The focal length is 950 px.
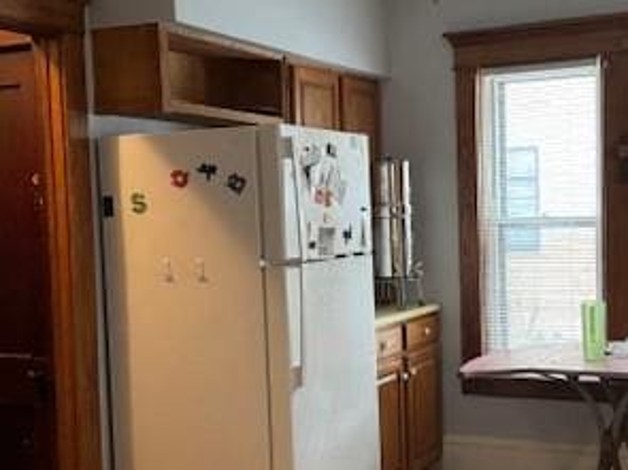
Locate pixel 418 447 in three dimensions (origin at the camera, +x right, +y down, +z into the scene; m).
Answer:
(0.51, 1.03, 4.55)

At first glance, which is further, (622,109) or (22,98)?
(622,109)

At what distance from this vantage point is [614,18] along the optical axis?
14.1 feet

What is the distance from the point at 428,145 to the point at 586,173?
82cm

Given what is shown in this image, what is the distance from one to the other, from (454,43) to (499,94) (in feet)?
1.11

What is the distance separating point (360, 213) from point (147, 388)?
1.05 metres

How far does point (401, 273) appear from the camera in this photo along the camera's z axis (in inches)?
184

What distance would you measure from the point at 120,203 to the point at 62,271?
0.31 m

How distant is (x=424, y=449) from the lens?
4626 millimetres

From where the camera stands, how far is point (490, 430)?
4.73 meters

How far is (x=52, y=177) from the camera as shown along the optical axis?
3410mm

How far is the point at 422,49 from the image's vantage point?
15.9 feet

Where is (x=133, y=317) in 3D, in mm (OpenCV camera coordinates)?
(-644, 300, 3483)

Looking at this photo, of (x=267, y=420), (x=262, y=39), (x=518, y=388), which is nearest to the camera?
(x=267, y=420)

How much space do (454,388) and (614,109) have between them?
1.61m

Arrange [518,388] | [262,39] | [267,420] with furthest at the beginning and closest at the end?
1. [518,388]
2. [262,39]
3. [267,420]

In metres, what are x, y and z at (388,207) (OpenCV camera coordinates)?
(0.37, -0.14, 4.65)

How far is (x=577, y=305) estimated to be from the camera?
454 cm

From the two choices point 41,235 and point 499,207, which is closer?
point 41,235

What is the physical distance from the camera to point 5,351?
374 cm

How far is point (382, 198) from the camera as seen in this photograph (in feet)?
15.3

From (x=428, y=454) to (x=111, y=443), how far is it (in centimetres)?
175
